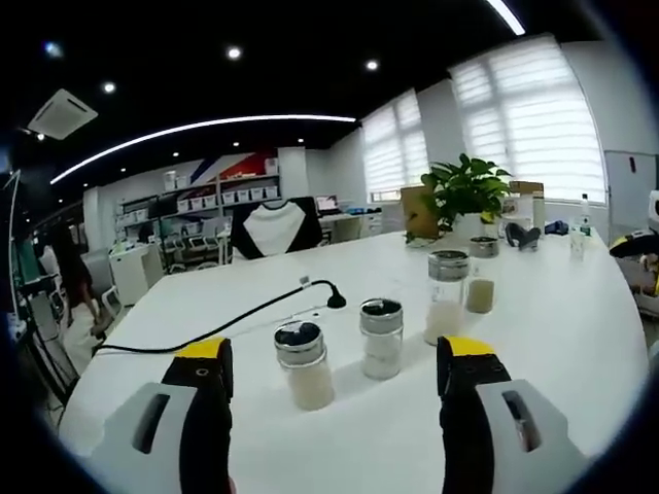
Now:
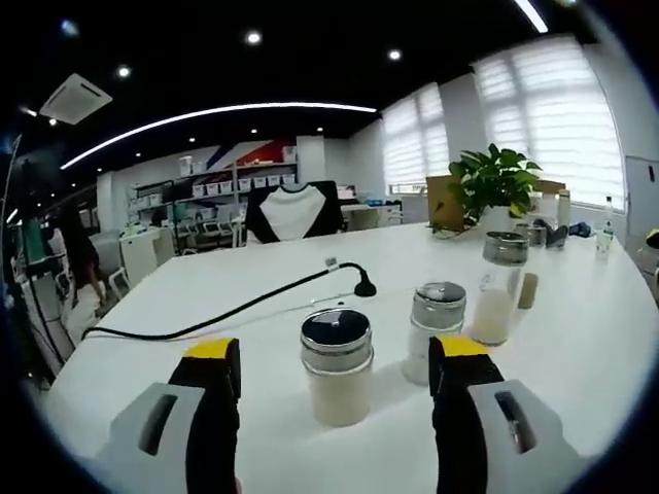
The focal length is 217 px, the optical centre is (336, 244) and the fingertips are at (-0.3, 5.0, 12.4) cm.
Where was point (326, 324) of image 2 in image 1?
[291, 332]
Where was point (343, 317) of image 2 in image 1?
[302, 327]
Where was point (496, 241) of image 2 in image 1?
[438, 262]
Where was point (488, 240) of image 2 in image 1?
[431, 260]
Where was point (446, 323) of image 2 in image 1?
[386, 330]
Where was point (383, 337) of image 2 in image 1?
[348, 341]
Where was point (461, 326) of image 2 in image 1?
[401, 331]
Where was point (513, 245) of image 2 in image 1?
[452, 265]
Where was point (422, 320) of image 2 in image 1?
[368, 329]
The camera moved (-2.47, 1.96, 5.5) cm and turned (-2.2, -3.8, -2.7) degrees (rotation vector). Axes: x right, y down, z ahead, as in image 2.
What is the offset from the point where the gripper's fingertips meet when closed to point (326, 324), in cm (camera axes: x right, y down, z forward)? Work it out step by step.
Same point in image 1: (291, 332)
Lens distortion: too large to triangulate
Depth ≈ 12.4 cm
Right of the camera ≈ -0.6 cm
Down from the camera ≈ 4.8 cm
From the fingertips = (right, down, depth) − fingertips = (-0.6, 4.8, 12.4) − (-0.3, 5.0, 12.4) = (-0.3, -0.2, 0.0) cm
Between the fingers? yes
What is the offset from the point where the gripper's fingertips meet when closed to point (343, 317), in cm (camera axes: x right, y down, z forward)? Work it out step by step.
Same point in image 1: (302, 327)
Lens distortion: too large to triangulate
Depth ≈ 13.0 cm
Right of the camera = (x − centre x) × depth / focal length = (343 − 336) × 13.0 / 217 = 0.4 cm
Down from the camera = (y − centre y) × depth / focal length = (317 − 244) × 13.0 / 217 = 4.4 cm
From the fingertips = (right, down, depth) − fingertips = (0.4, 4.4, 13.0) − (-0.3, 5.0, 12.4) = (0.7, -0.6, 0.6) cm
Between the fingers? maybe
